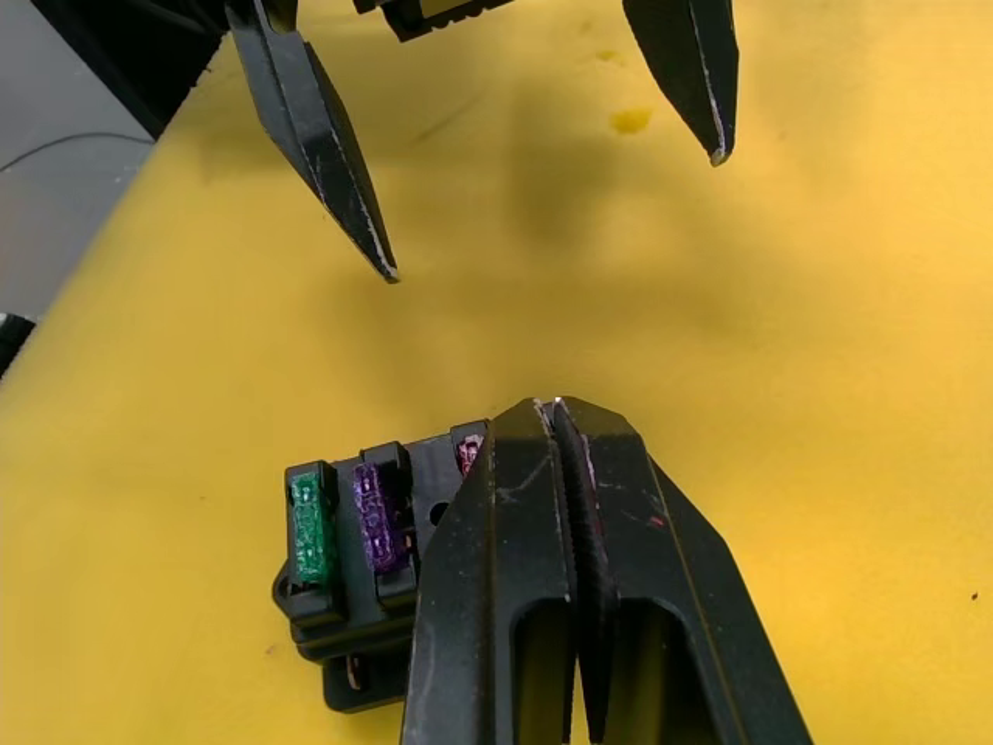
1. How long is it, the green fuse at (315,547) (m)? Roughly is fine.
0.02 meters
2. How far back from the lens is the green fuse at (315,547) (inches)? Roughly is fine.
5 inches
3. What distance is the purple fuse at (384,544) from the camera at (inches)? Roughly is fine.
4 inches
